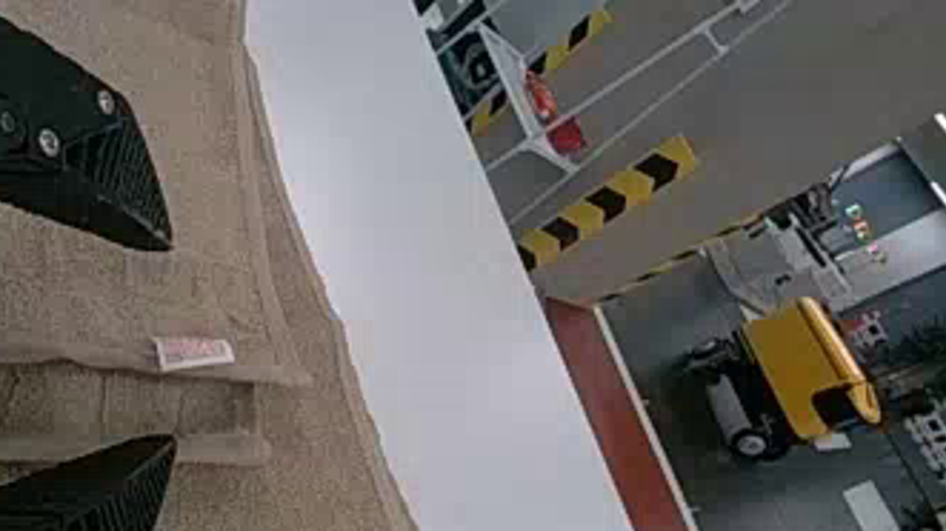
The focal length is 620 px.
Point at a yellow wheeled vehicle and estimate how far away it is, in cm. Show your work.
Location: (787, 386)
Edge pixels: (754, 320), (810, 439)
Size in pixels = √((810 - 754)² + (439 - 320)²) = 132 px
Real size ≈ 73.5 cm
Depth = focal length · real size / size in pixels = 620 · 73.5 / 132 = 345.2 cm
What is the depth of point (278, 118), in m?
0.412
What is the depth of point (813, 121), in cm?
198.1
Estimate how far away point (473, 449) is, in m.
0.385
